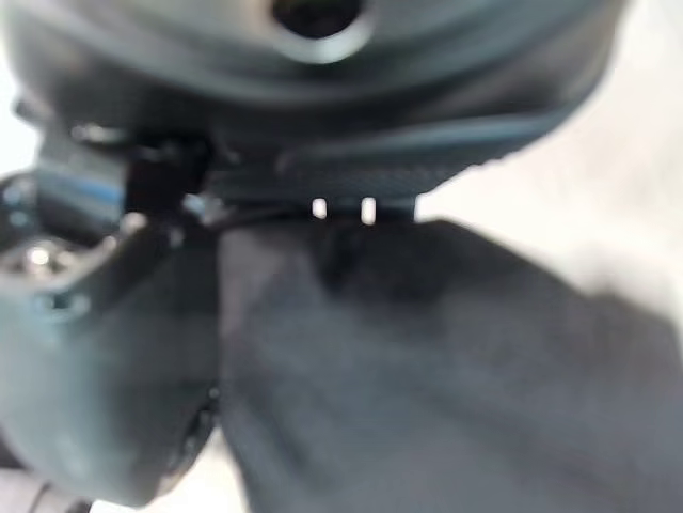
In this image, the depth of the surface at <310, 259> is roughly 0.099 m.
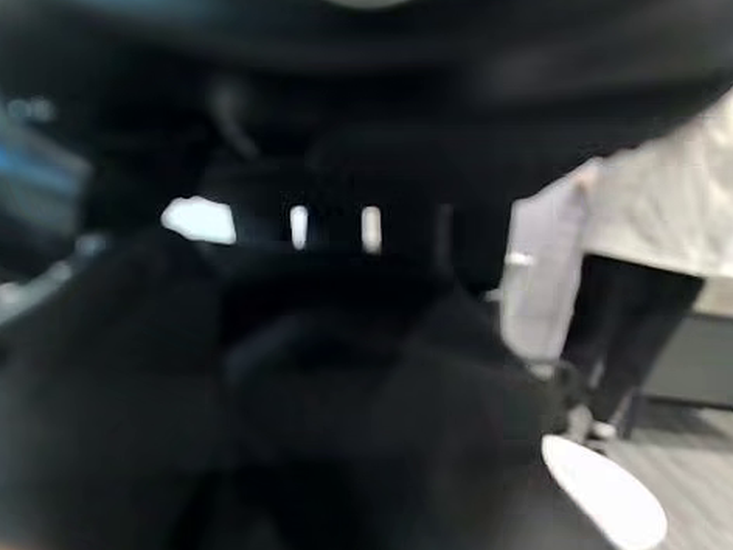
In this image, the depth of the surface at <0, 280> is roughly 0.079 m.
